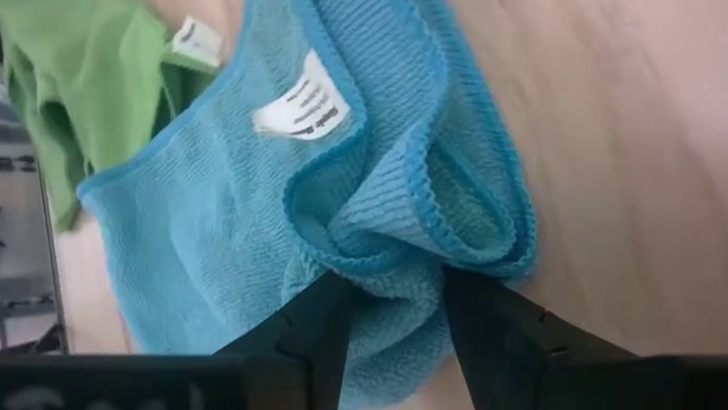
The depth of pixel (89, 172) is 25.9 cm.
The camera sees pixel (184, 179) at a depth of 16.4 cm.
The depth of pixel (220, 333) is 15.4 cm.
